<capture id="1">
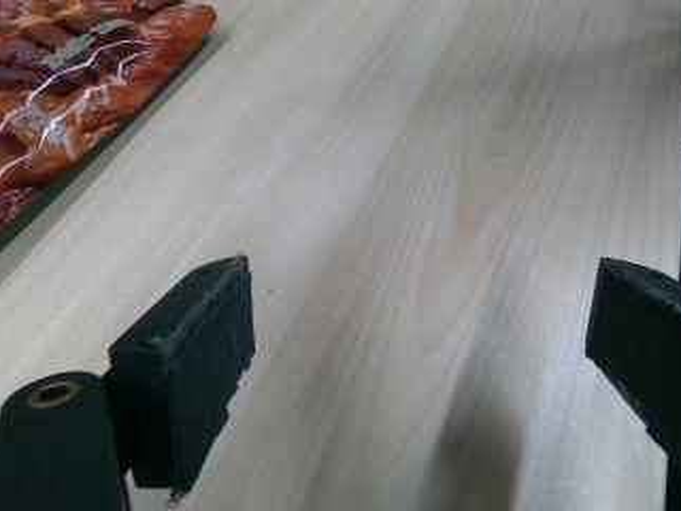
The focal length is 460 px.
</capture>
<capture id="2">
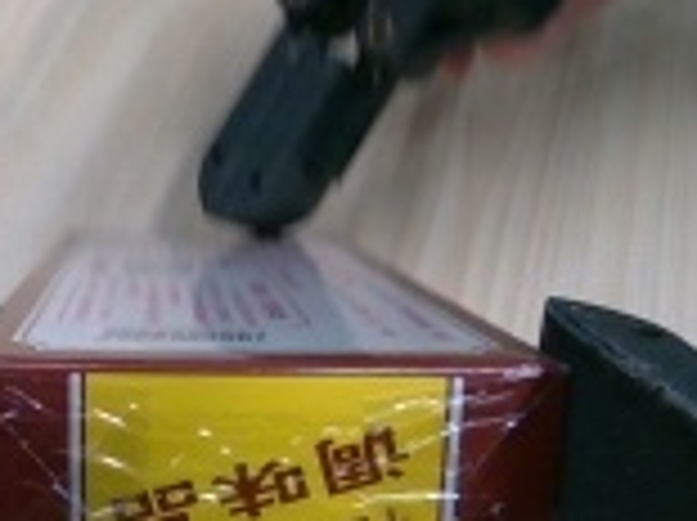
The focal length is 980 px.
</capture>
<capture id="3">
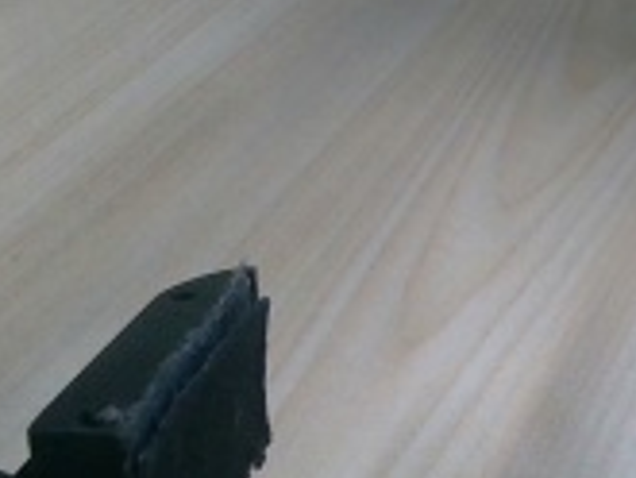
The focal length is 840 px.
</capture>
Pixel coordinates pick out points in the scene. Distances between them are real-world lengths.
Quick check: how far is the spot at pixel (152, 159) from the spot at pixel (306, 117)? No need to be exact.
33 mm
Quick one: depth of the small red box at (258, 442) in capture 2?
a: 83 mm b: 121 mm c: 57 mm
a
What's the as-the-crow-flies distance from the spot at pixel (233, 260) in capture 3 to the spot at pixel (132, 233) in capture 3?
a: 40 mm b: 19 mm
b
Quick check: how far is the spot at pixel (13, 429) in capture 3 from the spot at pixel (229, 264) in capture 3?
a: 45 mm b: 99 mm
a
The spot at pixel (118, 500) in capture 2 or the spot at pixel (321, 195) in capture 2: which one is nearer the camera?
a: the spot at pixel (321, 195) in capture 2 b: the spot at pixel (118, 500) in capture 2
b
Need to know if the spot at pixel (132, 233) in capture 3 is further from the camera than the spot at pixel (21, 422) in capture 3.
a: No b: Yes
b
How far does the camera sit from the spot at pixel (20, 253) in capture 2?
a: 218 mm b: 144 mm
a
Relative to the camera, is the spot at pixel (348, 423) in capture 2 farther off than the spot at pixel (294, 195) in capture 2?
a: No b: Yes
a
